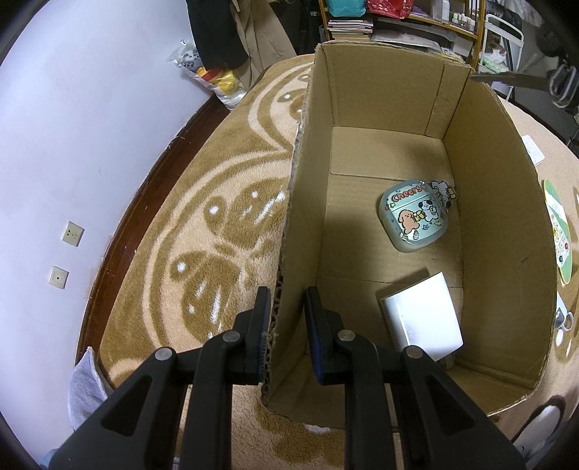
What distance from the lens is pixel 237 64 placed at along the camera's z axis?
0.723 m

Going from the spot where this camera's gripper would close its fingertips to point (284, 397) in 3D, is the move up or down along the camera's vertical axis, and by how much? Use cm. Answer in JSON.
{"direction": "down", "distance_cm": 3.8}

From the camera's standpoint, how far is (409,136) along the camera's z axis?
20.5cm

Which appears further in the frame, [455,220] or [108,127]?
[108,127]

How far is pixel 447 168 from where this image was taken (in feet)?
0.602

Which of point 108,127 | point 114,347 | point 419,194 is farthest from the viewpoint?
point 108,127

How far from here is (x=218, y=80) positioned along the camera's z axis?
0.787 meters

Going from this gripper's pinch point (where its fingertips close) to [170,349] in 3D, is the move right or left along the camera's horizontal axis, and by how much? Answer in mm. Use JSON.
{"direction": "left", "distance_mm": 41}

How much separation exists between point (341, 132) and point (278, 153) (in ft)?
0.260

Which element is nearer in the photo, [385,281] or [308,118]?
[308,118]

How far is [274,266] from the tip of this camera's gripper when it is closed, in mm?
71

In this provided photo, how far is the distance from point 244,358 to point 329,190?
16.9 centimetres

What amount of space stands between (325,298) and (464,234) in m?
0.141

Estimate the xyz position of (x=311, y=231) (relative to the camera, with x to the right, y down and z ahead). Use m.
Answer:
(0.015, -0.003, 0.132)

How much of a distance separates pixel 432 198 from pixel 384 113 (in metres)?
0.104

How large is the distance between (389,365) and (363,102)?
218mm

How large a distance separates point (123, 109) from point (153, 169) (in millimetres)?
339

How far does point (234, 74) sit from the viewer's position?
0.779 m

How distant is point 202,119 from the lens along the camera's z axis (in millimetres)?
992

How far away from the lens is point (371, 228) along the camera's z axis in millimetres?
183

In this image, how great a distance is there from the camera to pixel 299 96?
0.296m

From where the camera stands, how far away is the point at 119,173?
28.77 inches

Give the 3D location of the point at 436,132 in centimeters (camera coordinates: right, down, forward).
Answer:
(16.7, -11.6, 18.8)

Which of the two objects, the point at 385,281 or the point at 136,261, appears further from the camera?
the point at 136,261

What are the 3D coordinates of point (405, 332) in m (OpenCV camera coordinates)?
(0.080, 0.065, 0.125)

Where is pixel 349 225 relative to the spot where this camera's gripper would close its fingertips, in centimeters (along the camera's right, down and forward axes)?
(5.5, -4.4, 5.8)

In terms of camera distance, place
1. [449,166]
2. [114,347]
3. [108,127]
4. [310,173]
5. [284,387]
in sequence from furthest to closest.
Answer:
[108,127] → [114,347] → [449,166] → [310,173] → [284,387]
